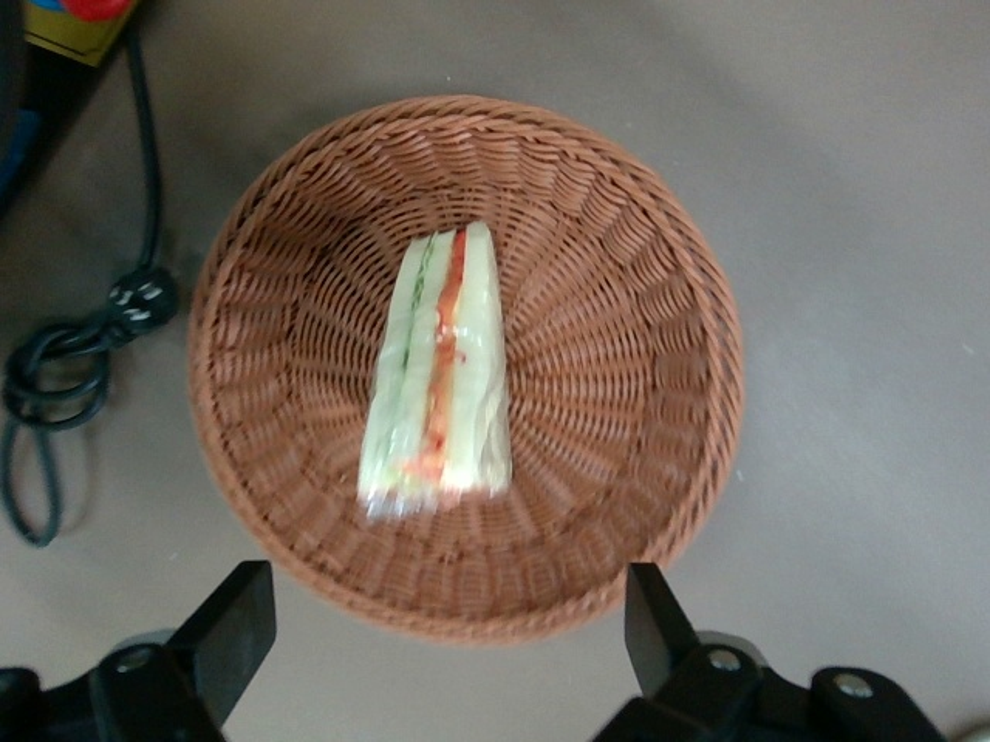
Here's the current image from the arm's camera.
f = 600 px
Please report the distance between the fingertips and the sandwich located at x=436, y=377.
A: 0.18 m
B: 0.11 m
B
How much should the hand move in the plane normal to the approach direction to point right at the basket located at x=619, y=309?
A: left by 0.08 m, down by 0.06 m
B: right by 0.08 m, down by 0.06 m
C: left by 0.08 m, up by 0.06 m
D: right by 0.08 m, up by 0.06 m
D
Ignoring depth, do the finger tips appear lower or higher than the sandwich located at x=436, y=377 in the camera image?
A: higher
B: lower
B
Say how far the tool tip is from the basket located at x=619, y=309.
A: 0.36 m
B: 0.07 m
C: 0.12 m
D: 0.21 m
D
